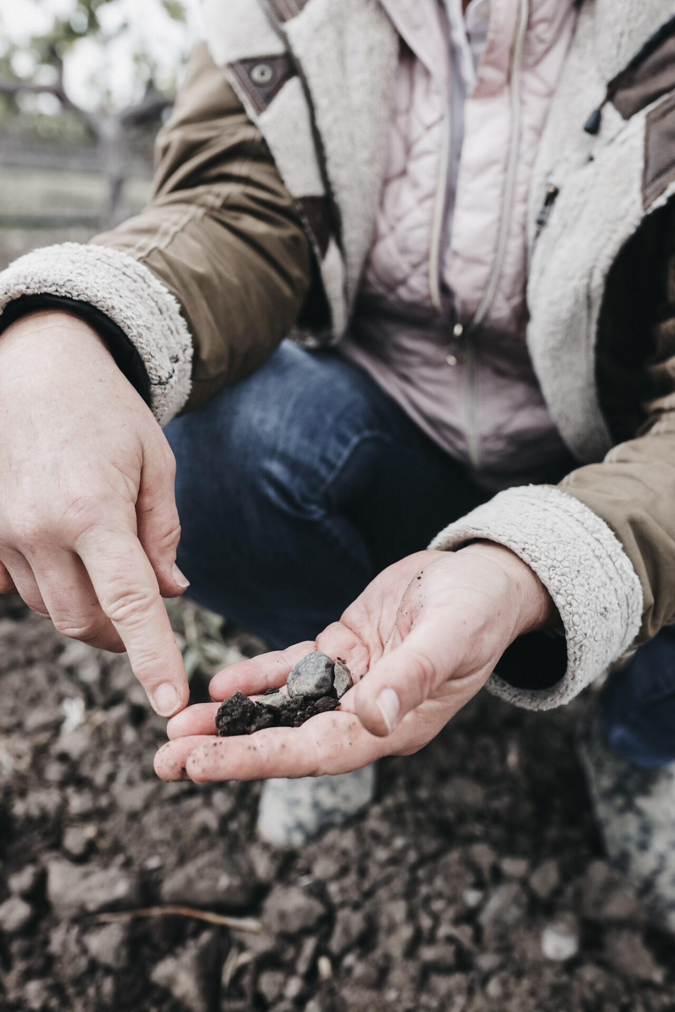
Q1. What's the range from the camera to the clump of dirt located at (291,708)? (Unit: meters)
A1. It's about 0.499 meters away.

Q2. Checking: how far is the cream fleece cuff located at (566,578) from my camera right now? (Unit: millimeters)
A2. Maybe 481 millimeters.

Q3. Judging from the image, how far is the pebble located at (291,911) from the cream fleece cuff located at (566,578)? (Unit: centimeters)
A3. My estimate is 35.5 centimeters.

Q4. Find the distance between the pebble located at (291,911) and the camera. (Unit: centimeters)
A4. Somewhere near 66.1 centimeters.

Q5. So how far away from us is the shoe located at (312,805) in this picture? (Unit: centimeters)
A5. Roughly 71.1 centimeters.

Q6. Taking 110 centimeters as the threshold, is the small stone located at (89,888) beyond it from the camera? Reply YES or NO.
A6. NO.

